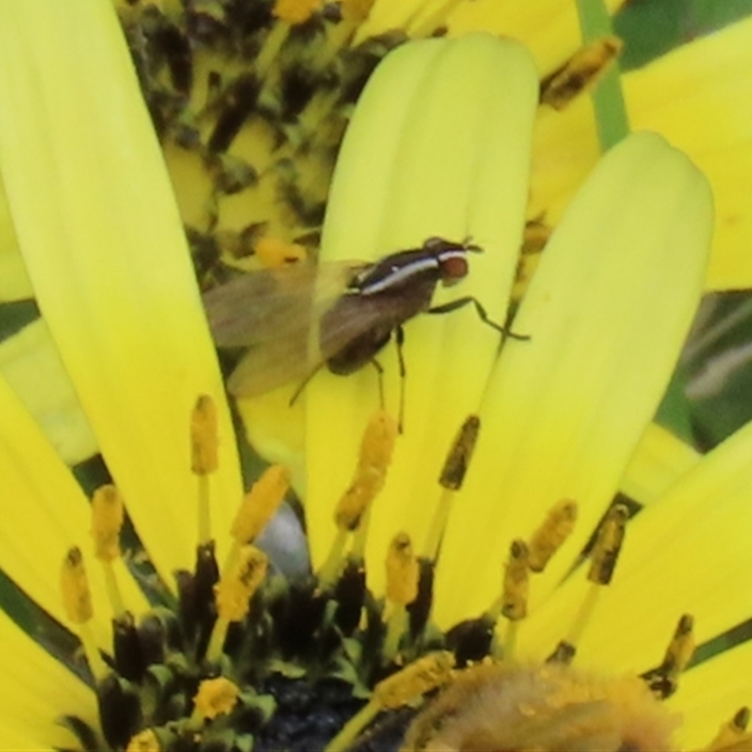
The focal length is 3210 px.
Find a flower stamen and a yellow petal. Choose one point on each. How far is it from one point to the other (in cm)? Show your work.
Flower stamen: pixel (360, 494), depth: about 9.1 cm
Yellow petal: pixel (405, 201), depth: about 9.7 cm
Difference across the image: about 0.9 cm
Depth difference = 9.7 - 9.1 = 0.6 cm
Straight-line distance = sqrt(difference across the image^2 + depth difference^2) = sqrt(0.9^2 + 0.6^2) = 1.1 cm
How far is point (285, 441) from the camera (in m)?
0.10
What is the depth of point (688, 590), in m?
0.10
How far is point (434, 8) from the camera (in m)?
0.11
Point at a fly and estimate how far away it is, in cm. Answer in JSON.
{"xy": [331, 312], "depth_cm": 9.4}
